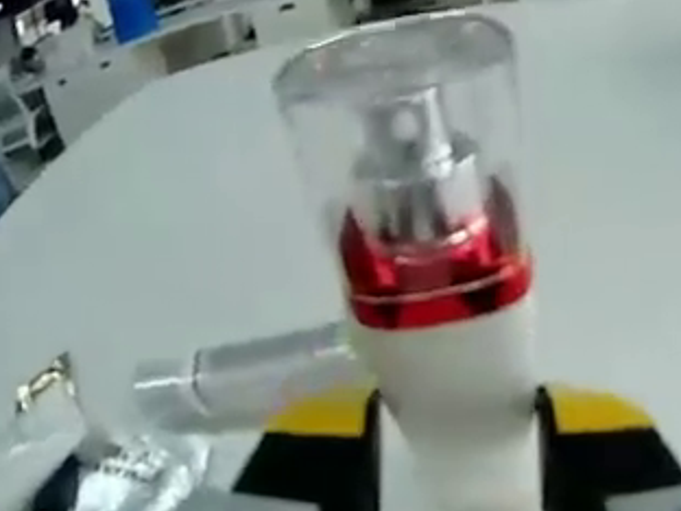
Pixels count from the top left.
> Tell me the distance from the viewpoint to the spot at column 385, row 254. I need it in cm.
7.8 cm
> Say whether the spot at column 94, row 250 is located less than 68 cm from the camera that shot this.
yes
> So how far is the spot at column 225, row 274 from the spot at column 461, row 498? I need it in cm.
22.9 cm
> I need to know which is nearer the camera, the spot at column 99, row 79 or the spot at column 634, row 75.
the spot at column 634, row 75
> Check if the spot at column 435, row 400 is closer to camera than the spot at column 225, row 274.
yes
